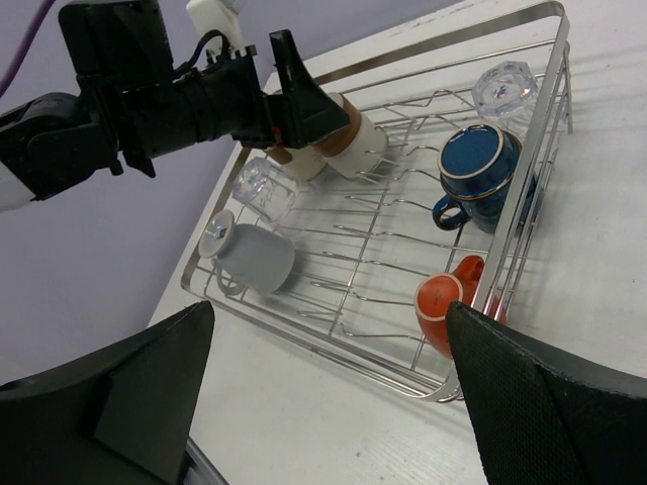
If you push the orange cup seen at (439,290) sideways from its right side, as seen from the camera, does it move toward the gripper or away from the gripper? Toward the gripper
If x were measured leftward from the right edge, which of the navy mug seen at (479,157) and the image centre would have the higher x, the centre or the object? The centre
